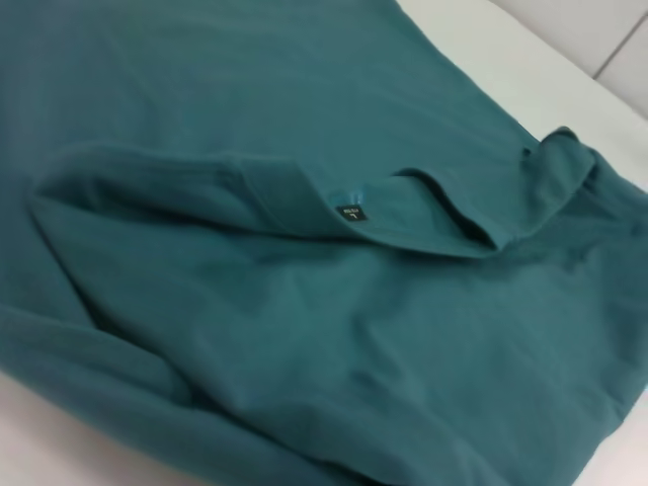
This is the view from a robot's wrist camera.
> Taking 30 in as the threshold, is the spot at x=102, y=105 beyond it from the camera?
no
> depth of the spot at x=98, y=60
Depth: 14.5 in.
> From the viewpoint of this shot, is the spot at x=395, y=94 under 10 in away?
no
